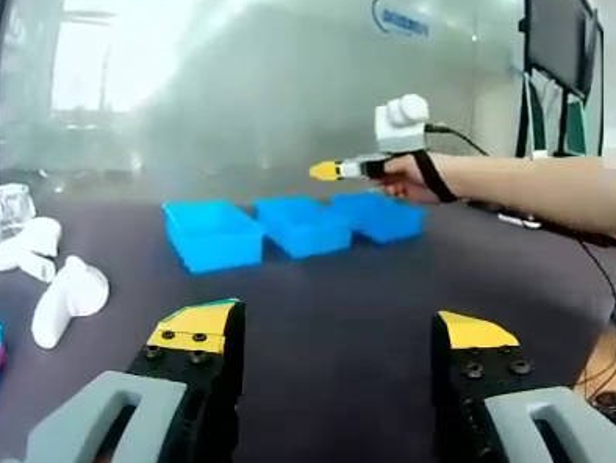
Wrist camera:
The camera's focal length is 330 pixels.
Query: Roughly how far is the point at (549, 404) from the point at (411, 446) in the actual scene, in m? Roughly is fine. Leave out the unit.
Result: 0.18
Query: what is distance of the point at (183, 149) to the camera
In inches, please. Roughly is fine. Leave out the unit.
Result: 26
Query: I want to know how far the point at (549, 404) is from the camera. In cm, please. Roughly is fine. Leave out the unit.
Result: 5
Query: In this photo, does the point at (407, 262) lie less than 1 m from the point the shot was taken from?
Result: yes
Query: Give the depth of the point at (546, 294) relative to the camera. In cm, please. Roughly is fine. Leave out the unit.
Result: 38
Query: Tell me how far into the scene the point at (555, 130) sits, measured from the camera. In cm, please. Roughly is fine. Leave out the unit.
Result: 108
